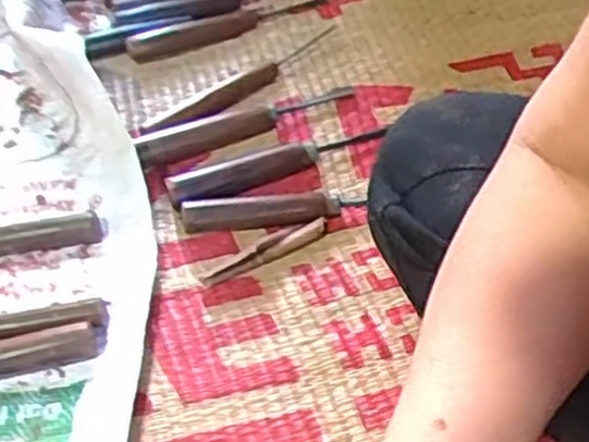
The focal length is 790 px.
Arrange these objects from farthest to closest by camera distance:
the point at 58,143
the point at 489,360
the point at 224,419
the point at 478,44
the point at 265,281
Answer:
the point at 478,44
the point at 58,143
the point at 265,281
the point at 224,419
the point at 489,360

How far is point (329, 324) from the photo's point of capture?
0.481m

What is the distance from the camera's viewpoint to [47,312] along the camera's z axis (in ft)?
1.528

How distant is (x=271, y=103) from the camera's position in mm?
591

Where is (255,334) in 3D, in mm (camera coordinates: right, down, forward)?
(-24, 69, 476)

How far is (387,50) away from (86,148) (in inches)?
9.77

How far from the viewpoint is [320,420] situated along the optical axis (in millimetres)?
442

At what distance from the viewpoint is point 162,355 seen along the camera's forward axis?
18.41 inches

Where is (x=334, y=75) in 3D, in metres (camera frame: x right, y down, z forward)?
(0.032, -0.115, 0.619)

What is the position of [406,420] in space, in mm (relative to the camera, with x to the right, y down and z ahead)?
(45, 79, 312)

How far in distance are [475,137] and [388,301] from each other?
5.14 inches

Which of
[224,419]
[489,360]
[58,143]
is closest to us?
[489,360]

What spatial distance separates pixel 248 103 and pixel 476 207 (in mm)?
275

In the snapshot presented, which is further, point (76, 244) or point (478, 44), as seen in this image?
point (478, 44)

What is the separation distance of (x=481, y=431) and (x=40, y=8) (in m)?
0.499

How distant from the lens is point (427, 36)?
0.641 m

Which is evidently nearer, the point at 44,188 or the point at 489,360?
the point at 489,360

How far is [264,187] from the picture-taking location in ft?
1.790

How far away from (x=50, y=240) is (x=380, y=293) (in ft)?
0.702

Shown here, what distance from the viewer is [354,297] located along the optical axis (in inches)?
19.37

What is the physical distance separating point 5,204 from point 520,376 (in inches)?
14.71

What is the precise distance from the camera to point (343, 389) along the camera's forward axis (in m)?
0.455

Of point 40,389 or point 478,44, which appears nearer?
point 40,389
